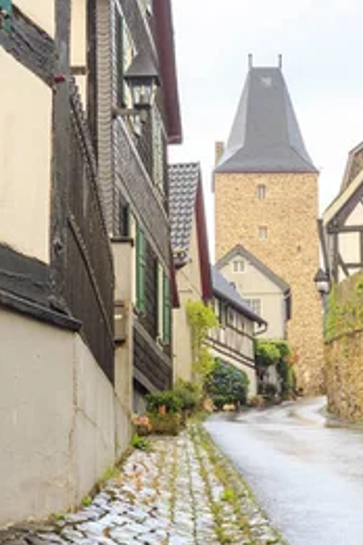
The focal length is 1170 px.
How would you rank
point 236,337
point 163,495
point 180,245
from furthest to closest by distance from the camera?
point 236,337, point 180,245, point 163,495

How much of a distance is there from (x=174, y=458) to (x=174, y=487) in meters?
3.40

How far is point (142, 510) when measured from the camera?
7663mm

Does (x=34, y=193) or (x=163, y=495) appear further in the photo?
(x=163, y=495)

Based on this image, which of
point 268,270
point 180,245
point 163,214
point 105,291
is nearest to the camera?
point 105,291

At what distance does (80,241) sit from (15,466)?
8.41 feet

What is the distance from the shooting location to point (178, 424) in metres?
19.3

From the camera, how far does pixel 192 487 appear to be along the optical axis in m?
9.85

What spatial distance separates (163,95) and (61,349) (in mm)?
18700

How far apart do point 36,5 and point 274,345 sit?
63.4 meters

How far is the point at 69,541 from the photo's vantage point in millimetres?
5884

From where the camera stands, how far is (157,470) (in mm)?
11077

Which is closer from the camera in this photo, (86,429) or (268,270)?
(86,429)

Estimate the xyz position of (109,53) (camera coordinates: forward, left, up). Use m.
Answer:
(15.41, 0.95, 2.89)

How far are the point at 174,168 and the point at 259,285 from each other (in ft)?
137

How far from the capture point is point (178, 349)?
102 feet

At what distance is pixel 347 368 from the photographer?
115ft

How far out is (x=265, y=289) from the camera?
76038 millimetres

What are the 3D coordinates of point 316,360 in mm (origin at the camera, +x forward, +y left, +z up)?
(77310, -8924, -5806)

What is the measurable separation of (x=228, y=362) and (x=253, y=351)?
1058 centimetres

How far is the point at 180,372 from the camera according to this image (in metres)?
31.0

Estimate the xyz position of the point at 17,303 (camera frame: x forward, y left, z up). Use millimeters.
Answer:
(6246, 859, -163)

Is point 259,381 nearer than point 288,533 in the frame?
No
